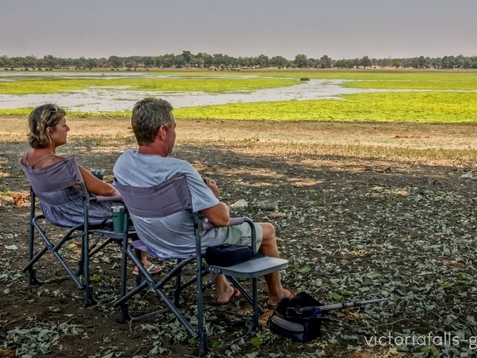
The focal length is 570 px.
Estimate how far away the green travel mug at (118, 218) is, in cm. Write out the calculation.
Opposite edges: (117, 206), (118, 233)
True size: about 24.4 cm
Size in the image = sqrt((118 - 117)^2 + (233 - 206)^2) = 27 px
Depth = focal length * true size / size in the image = 570 * 24.4 / 27 = 515.1 cm
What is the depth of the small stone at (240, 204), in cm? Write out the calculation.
Opposite edges: (230, 205), (248, 204)
True size: about 29.5 cm
Size in the image = sqrt((248 - 230)^2 + (205 - 204)^2) = 18 px
Depth = focal length * true size / size in the image = 570 * 29.5 / 18 = 934.2 cm
